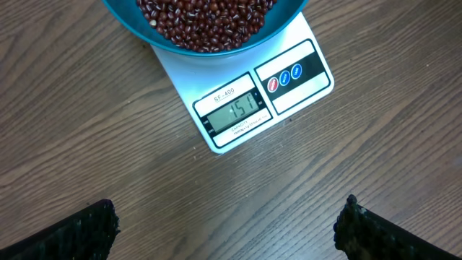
Input: Forward distance along the tool axis, fingertips to the scale seen at 244,89?
Output: approx. 16.5 cm
Input: Robot: what's my move to the blue bowl seen at 128,20 in my own frame, on all axes?
Output: left: 7.5 cm, up: 7.0 cm and forward: 11.6 cm
Input: Follow the gripper's pointing line: does it get within 3 cm of the scale seen at 244,89? Return a boolean.
Output: true
